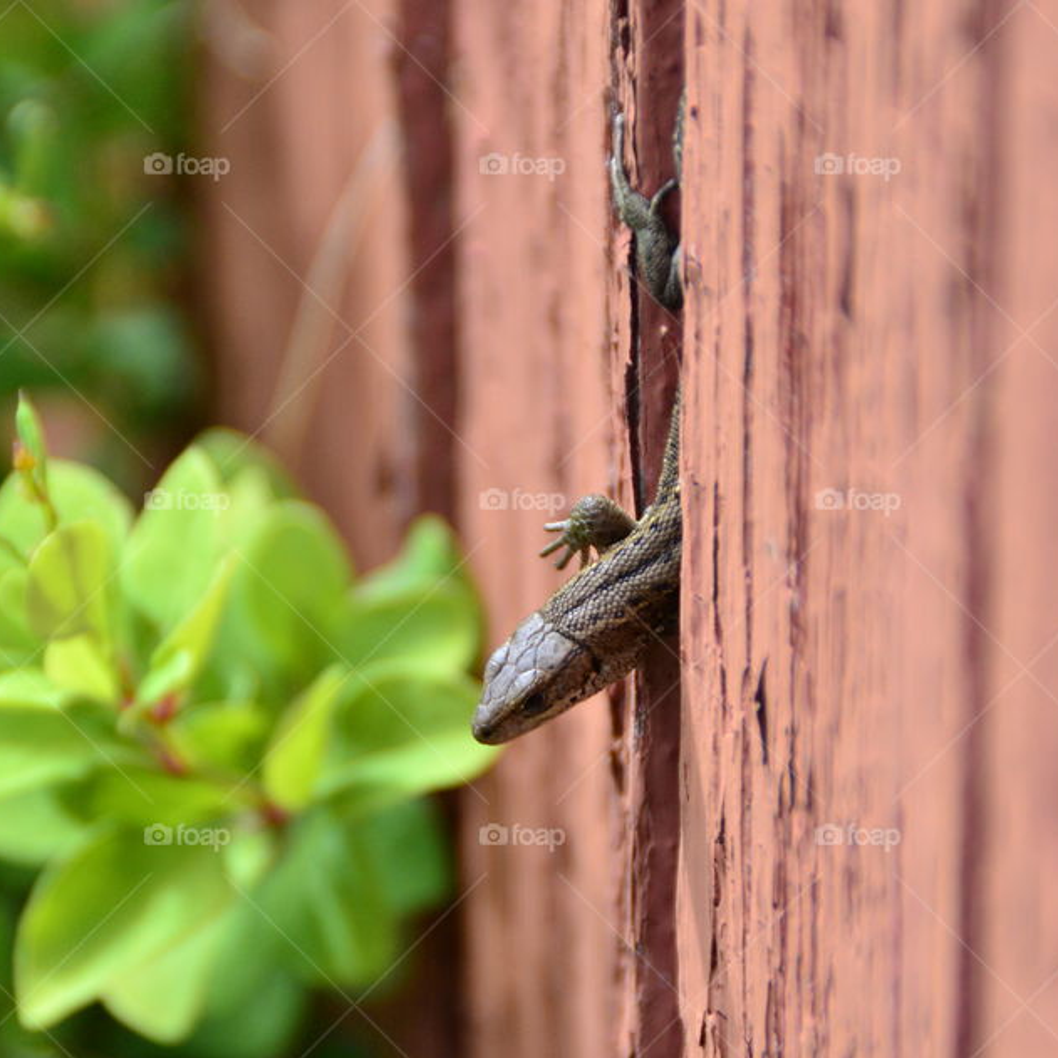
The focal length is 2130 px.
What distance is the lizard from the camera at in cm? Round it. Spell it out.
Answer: nineteen centimetres
